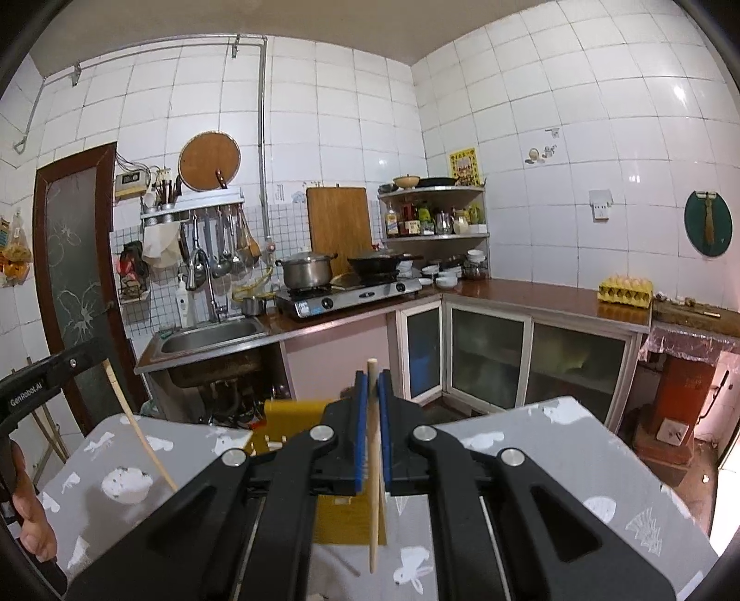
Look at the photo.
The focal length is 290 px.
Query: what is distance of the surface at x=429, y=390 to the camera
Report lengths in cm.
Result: 165
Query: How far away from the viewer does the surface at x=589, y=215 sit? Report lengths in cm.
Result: 121
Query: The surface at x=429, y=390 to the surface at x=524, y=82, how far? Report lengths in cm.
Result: 212
